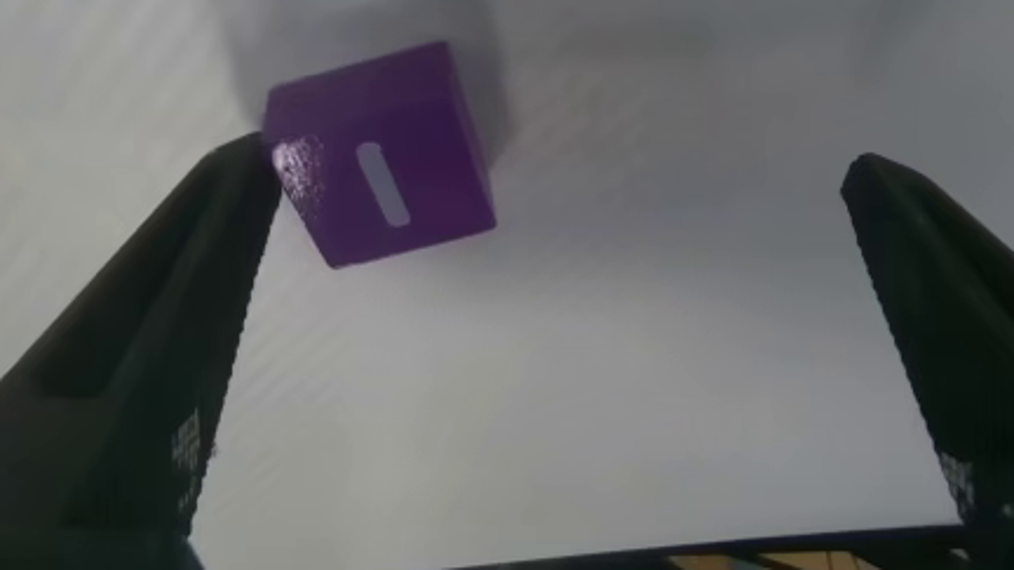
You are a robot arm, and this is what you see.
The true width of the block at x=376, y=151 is 1.2 in.
